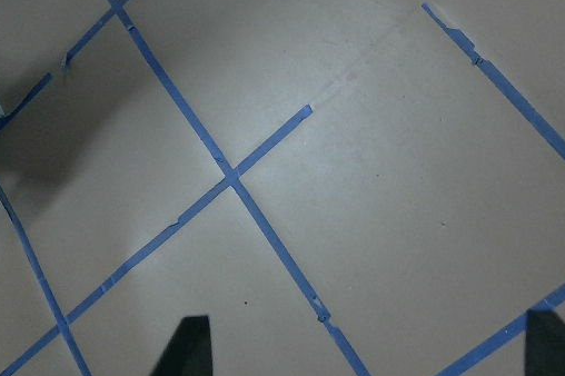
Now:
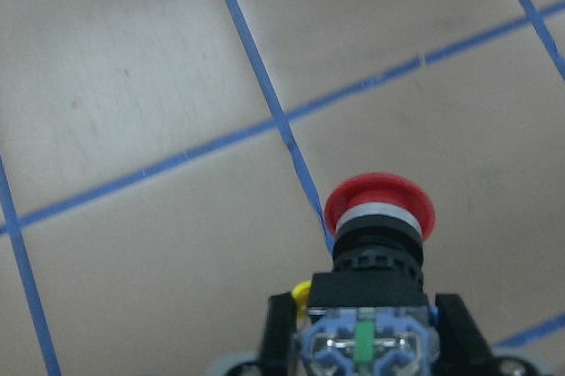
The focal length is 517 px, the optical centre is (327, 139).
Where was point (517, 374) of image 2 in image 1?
on the gripper
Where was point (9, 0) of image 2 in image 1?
[295, 181]
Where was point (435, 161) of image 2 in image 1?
out of view
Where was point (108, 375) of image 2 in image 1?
out of view
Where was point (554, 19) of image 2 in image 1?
out of view
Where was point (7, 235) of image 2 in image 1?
out of view
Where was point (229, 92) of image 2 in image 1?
out of view
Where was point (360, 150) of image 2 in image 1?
out of view
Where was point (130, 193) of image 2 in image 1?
[500, 356]
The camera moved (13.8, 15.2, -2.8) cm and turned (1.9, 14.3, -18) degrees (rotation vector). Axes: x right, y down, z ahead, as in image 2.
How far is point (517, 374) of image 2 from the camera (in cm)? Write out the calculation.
In image 1: it moves with the camera, so can't triangulate
Estimated depth: about 10.7 cm
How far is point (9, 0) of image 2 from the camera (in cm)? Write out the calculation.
In image 1: (295, 181)
Lens distortion: small
Corrected for the turn = (295, 181) rotated by (-1.9, -14.3, 18) degrees = (147, 167)
Parallax in y = 167 - 0 = 167 px
Pixels from centre = 167 - 139 = 28 px
Depth = (focal length * move down - pixels from centre * move ahead) / parallax = (517 * 15.2 - 28 * (-2.8)) / 167 = (7858.4 - (-78.4)) / 167 = 7936.8 / 167 = 47.5 cm
